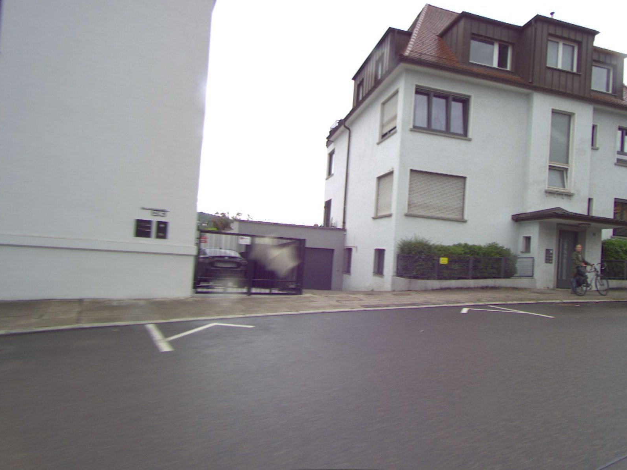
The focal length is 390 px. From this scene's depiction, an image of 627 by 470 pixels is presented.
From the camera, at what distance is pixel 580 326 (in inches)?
268

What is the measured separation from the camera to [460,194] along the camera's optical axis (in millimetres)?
14362

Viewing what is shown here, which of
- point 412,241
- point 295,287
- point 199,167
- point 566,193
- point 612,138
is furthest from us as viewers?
point 612,138

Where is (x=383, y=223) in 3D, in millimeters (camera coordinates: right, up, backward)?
(2666, 415, -14627)

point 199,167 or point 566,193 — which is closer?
point 199,167

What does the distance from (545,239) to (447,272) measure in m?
4.18

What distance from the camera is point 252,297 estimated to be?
9.46m

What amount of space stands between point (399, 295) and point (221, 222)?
19871 mm

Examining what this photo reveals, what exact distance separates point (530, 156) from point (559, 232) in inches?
119

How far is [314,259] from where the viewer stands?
1960 cm

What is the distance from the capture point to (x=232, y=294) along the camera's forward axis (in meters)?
9.62

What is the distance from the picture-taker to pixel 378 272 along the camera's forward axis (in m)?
14.7

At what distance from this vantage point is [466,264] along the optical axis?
13240mm

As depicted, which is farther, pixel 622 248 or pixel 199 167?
pixel 622 248

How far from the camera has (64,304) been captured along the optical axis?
7.62 m

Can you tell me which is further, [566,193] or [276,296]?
[566,193]

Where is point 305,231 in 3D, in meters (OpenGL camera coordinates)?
(-0.39, 0.18, -19.27)

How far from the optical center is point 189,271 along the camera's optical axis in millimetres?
9597

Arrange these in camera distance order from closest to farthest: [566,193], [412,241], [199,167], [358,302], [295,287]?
1. [358,302]
2. [199,167]
3. [295,287]
4. [412,241]
5. [566,193]

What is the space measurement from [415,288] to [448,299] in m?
2.26

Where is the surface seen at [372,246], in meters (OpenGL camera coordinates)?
(2.39, -0.44, -15.40)

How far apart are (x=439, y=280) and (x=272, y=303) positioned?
6.51 m

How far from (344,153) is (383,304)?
1290 centimetres
